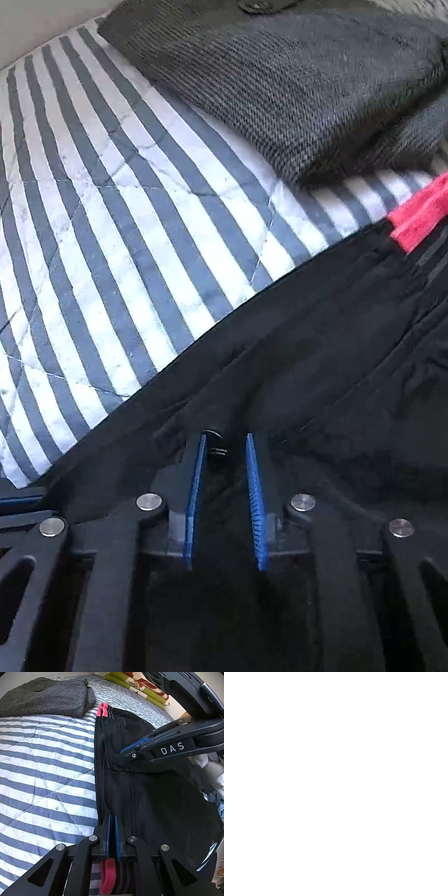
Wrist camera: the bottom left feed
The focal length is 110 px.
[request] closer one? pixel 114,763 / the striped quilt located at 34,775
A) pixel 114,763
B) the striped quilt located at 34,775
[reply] B
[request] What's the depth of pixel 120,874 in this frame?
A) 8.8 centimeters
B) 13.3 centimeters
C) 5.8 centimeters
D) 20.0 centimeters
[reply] A
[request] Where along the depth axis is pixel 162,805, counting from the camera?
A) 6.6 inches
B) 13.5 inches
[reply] A
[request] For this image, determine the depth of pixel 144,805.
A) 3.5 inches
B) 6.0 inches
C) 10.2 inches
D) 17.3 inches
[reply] B
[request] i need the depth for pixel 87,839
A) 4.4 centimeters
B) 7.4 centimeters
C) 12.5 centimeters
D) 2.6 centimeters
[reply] B
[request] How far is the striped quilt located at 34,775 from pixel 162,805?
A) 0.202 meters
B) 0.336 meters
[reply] A
